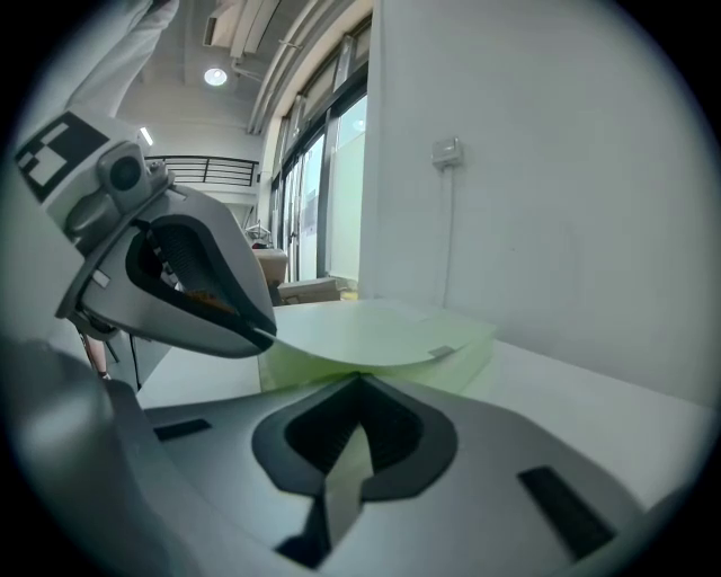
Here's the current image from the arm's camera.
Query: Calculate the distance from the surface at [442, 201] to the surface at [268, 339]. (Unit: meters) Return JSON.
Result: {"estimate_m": 0.537}
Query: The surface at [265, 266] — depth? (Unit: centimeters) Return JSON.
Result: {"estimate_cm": 73.3}
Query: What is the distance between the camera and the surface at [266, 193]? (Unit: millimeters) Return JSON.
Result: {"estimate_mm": 3294}
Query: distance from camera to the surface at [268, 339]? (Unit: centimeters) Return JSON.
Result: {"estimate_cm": 7.4}
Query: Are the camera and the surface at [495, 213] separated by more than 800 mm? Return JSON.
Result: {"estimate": false}
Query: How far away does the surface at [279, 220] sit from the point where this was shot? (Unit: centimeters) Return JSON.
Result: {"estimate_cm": 273.4}
